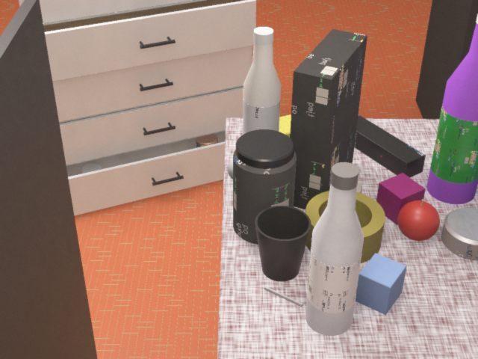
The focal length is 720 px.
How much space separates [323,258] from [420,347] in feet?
0.582

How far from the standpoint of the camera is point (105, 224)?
7.355 feet

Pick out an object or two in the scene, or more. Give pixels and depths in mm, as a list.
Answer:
- box (388, 149): 1180 mm
- cup (281, 252): 932 mm

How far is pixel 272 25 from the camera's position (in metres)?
3.506

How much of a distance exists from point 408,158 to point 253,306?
1.284 feet

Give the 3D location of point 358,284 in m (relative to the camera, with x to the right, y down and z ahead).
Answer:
(0.155, 0.135, 0.924)

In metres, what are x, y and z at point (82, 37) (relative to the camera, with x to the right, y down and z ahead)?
(-0.430, -0.391, 1.967)

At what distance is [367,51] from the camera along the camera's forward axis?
128.56 inches

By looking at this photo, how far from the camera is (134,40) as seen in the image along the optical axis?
80.10 inches

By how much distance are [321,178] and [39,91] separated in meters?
0.508

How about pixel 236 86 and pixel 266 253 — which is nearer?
pixel 266 253

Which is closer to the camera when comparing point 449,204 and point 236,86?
point 449,204

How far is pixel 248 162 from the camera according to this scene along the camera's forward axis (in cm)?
95.8

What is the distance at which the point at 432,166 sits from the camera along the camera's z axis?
111.5 centimetres

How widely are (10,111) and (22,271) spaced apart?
254 mm

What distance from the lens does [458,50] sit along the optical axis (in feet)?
7.651

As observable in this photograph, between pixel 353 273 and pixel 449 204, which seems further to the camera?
pixel 449 204

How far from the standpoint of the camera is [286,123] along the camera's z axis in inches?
49.57
